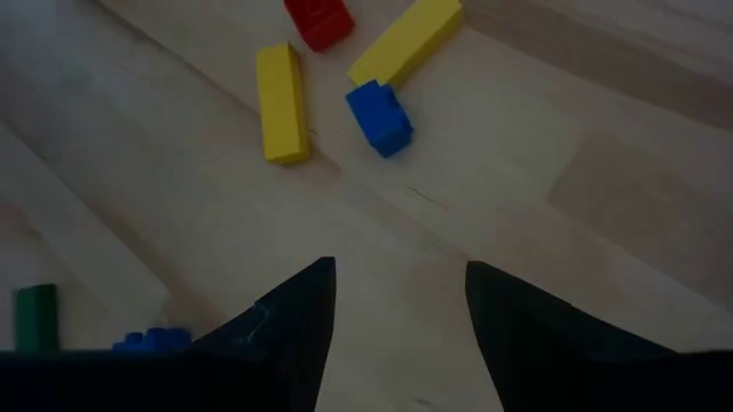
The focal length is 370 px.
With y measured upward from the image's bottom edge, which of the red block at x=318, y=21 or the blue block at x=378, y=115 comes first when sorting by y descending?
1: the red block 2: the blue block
1
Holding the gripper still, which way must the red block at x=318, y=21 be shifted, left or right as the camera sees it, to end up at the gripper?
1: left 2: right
2
